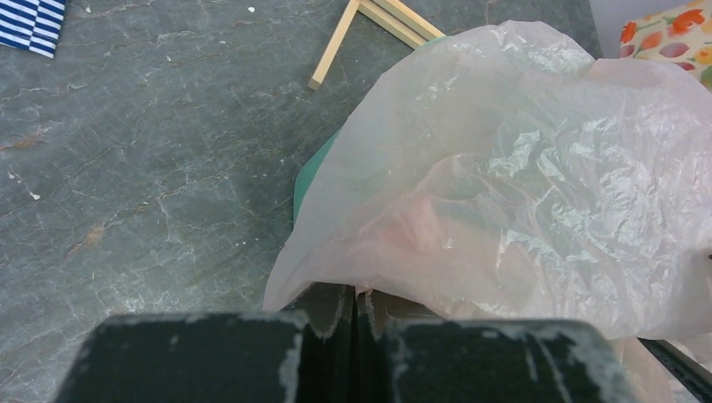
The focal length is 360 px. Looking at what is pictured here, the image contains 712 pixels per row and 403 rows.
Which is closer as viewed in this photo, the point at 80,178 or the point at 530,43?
the point at 530,43

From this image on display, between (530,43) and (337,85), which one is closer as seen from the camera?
(530,43)

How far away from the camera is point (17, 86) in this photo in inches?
12.73

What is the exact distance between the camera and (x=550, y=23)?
626 mm

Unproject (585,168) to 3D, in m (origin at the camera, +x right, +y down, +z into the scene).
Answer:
(0.086, -0.013, 0.139)

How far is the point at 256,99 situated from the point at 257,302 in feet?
0.736

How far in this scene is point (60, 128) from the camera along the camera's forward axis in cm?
33.3

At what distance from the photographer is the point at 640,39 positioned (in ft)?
1.817

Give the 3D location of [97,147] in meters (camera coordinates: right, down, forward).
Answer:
(-0.252, -0.053, 0.343)

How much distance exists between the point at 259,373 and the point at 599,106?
0.564ft

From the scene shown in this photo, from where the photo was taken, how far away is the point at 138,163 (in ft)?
1.165

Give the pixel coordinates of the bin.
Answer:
(312, 172)

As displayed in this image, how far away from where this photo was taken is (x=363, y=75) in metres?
0.466

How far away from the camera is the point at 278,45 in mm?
424

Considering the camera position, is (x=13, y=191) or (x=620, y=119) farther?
(x=13, y=191)

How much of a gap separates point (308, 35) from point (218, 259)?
283mm

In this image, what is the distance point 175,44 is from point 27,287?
10.49 inches

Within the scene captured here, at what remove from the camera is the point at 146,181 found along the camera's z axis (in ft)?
1.170
